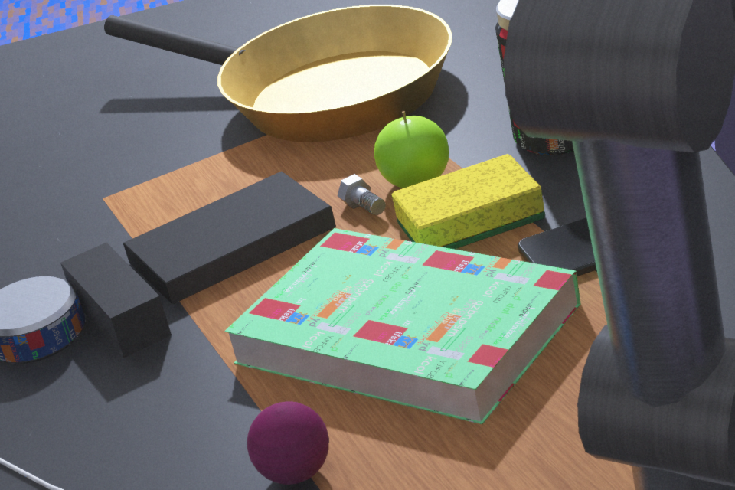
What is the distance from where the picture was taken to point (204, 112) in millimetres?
1641

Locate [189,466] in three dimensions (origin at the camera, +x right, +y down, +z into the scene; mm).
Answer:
(-128, 159, 1138)

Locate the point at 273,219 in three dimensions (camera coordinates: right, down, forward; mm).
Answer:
(-82, -22, 1375)

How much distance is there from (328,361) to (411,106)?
17.02 inches

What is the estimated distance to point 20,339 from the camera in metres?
1.280

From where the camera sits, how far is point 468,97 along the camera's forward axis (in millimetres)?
1553

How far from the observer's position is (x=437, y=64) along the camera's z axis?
1.528 metres

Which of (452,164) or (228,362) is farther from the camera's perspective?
(452,164)

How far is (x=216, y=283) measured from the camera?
4.412 ft

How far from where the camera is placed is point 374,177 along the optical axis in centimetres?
145.1

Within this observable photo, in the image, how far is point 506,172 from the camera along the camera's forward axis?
1347 mm

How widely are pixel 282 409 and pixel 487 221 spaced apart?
0.314 metres

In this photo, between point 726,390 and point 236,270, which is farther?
point 236,270

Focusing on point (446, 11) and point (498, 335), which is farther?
point (446, 11)

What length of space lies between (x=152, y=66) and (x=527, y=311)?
2.454ft

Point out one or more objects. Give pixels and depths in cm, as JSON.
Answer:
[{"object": "can", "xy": [38, 318], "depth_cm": 128.5}, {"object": "bolt", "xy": [360, 195], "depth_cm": 138.9}]

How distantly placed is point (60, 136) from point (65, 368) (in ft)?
1.455

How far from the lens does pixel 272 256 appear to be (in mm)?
1364
